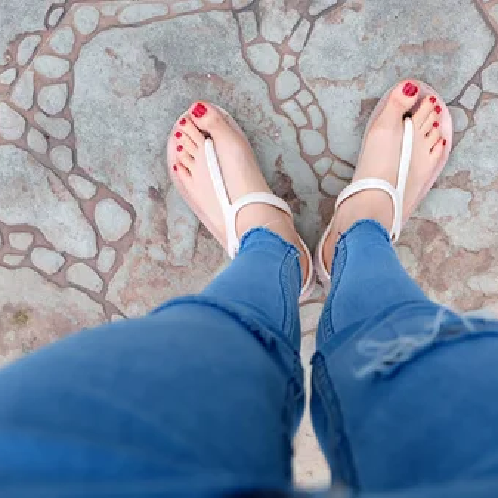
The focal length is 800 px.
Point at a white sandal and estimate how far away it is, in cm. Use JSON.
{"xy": [386, 185], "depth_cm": 87.9}
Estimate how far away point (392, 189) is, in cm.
87.9
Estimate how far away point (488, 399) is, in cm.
49.3
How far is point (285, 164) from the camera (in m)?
0.901
